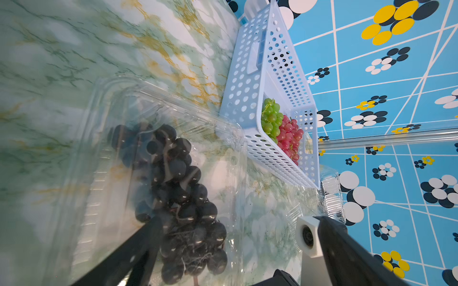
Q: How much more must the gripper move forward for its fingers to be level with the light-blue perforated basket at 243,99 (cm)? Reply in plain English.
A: The axial distance from the jaws to the light-blue perforated basket at 243,99 is 15.8 centimetres.
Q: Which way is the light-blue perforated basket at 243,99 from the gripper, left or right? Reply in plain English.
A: With the gripper as reference, the light-blue perforated basket at 243,99 sits to the right.
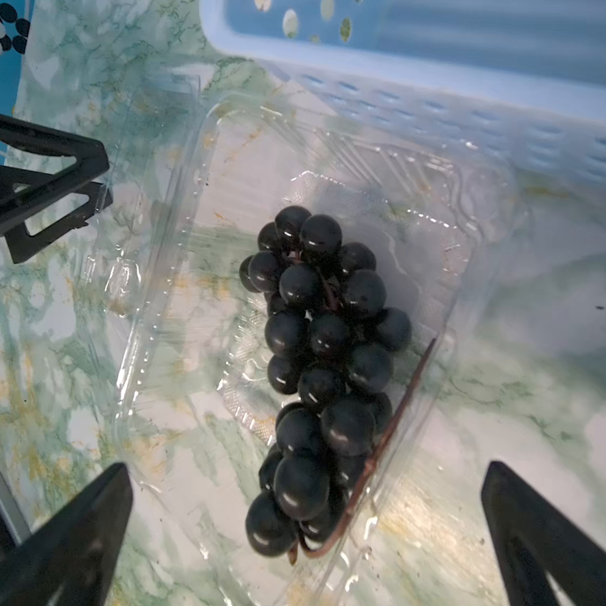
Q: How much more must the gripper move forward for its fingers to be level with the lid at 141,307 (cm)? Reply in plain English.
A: The axial distance from the jaws to the lid at 141,307 is 15.8 centimetres.
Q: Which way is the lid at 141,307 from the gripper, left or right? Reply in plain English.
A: With the gripper as reference, the lid at 141,307 sits to the left.
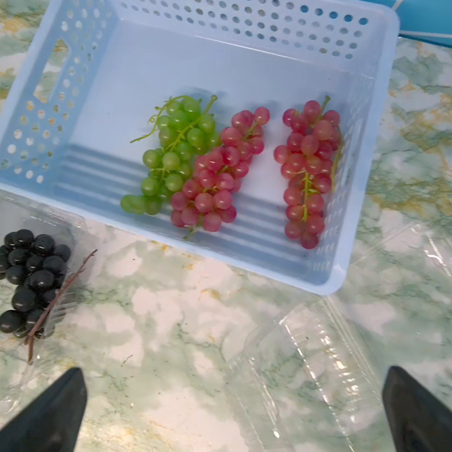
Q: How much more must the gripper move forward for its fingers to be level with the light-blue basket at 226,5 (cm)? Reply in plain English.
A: The axial distance from the jaws to the light-blue basket at 226,5 is 33.2 centimetres.
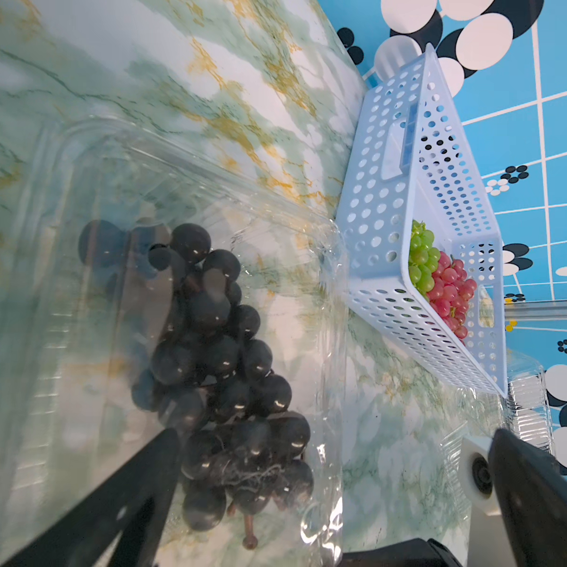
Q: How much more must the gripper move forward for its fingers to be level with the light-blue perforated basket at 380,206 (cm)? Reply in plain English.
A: The axial distance from the jaws to the light-blue perforated basket at 380,206 is 18.6 centimetres.
